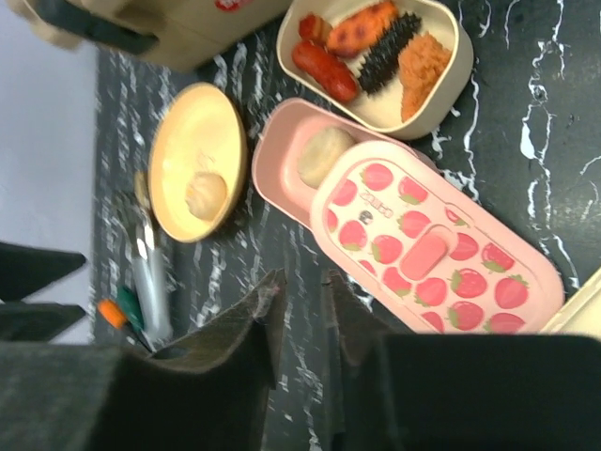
To bring the yellow plate near (200, 145) to the pink lid, is the motion to the right or to the left in the image?
right
Looking at the frame, which way is the yellow plate near (200, 145) from the pink lid, up or down?
up
Is the yellow plate near (200, 145) supposed to come closer to the camera or go farther from the camera to get to the pink lid?
closer
